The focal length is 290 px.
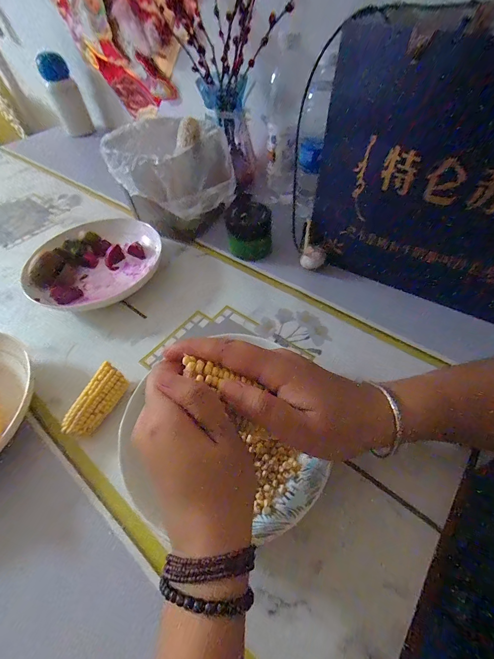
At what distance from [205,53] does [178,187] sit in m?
0.288

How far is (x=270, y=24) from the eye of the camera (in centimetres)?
42.3

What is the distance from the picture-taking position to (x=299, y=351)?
36.5 cm

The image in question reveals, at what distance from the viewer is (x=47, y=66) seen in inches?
29.57

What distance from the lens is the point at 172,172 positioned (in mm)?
402

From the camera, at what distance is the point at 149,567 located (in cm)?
24.0

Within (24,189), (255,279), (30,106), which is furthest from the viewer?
(30,106)

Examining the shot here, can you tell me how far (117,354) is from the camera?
380mm

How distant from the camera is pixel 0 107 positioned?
4.051 ft

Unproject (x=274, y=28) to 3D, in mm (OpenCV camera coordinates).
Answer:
(41, -442, 421)

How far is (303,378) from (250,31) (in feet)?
1.787

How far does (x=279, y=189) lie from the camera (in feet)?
1.826

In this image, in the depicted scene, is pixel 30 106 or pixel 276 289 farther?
pixel 30 106

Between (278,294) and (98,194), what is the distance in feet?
1.628

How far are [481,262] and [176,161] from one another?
0.406 metres

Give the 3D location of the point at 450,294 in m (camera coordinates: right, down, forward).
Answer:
(0.267, -0.046, 0.376)

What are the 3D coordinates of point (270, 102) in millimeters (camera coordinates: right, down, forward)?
(43, -421, 531)

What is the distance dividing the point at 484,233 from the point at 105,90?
3.408 ft

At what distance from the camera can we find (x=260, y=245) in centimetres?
47.1

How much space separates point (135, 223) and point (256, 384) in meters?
0.420

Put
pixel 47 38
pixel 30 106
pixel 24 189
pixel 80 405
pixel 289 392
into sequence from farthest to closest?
pixel 30 106
pixel 47 38
pixel 24 189
pixel 80 405
pixel 289 392

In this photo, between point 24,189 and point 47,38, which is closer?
point 24,189
